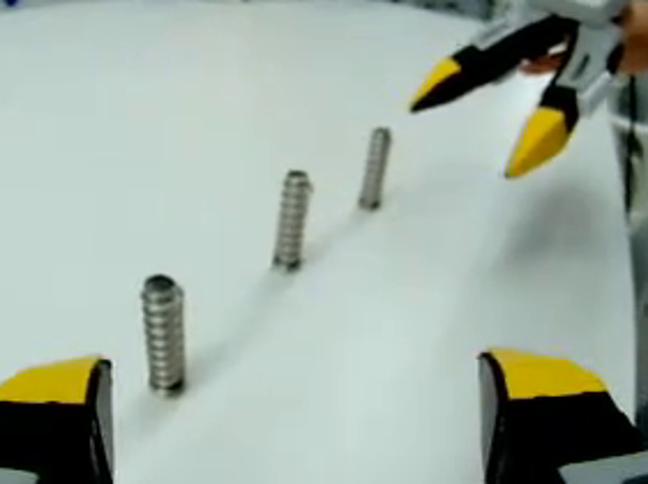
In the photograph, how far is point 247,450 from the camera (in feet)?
0.582

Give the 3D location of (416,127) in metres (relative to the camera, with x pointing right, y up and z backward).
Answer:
(0.098, 0.118, -0.499)

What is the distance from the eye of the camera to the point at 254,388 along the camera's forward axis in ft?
0.669

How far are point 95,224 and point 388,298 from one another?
0.179 meters

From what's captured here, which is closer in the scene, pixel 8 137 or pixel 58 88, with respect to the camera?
pixel 8 137

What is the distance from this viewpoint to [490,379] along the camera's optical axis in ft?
0.346

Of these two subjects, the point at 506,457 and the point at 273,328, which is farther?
the point at 273,328

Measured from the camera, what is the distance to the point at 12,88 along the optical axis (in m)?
0.448

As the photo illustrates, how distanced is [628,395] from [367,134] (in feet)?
1.106

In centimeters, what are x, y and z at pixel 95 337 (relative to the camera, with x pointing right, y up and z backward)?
(-10.3, -4.9, -20.7)

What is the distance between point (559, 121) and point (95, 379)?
0.270m

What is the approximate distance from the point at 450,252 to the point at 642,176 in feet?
3.098

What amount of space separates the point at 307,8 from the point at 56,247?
1.156 m

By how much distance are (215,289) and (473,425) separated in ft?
0.473

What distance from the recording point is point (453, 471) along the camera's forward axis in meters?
0.179

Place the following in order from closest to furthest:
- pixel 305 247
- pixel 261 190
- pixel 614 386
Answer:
pixel 614 386 → pixel 305 247 → pixel 261 190

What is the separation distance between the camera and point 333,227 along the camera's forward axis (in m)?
0.320

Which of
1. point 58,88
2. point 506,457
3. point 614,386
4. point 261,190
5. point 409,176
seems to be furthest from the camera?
point 58,88

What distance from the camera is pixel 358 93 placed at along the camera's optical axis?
1.904ft

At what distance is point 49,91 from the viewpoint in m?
0.457

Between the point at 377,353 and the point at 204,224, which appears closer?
the point at 377,353

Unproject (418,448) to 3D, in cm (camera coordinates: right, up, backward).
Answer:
(3.9, -8.6, -18.7)

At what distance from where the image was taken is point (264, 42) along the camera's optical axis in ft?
2.537
